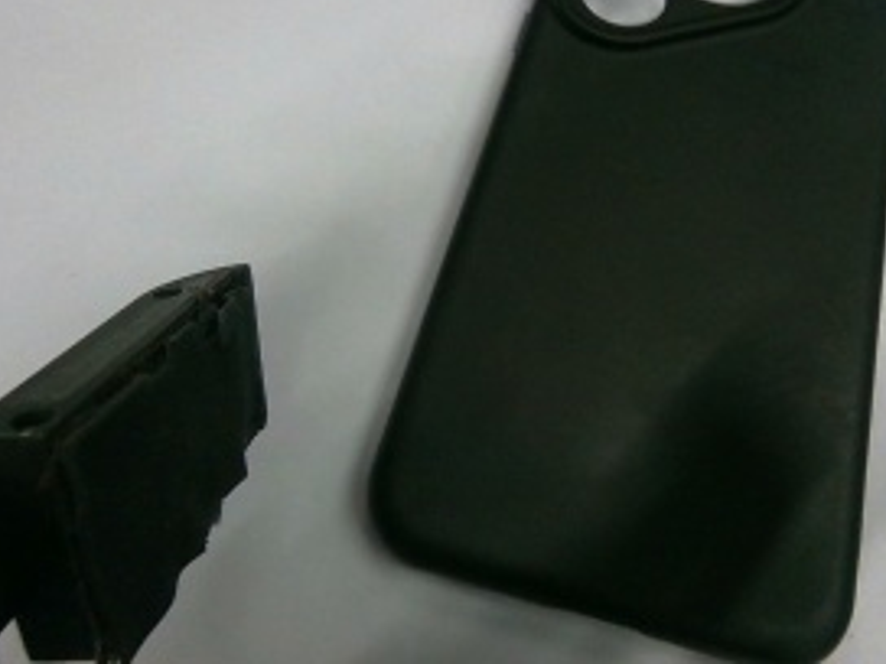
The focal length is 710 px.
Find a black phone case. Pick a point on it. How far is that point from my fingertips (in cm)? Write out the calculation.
Where the fingertips would meet: at (585, 314), depth ≈ 11.2 cm
Black phone case: at (620, 473), depth ≈ 10.9 cm
Forward = object depth - fingertip depth = 10.9 - 11.2 = -0.3 cm
Right of the fingertips ≈ 0.5 cm
Down from the fingertips ≈ 2.4 cm
Straight-line distance = sqrt(forward^2 + right^2 + down^2) = sqrt((-0.3)^2 + 0.5^2 + 2.4^2) = 2.5 cm
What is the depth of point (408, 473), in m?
0.107
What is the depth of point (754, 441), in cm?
11.2
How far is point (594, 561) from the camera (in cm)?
10.4
